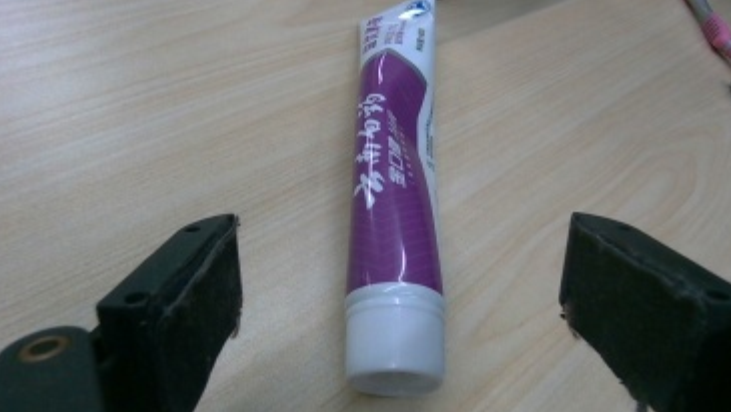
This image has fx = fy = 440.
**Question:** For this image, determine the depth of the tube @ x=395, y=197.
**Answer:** That's 13.7 cm.

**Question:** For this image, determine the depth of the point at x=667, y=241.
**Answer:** That's 18.8 cm.

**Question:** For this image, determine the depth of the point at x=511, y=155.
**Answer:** That's 20.1 cm.

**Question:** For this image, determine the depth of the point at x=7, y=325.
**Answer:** That's 11.9 cm.

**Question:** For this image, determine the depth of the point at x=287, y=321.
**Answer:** That's 13.5 cm.

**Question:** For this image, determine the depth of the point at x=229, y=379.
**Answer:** That's 12.2 cm.

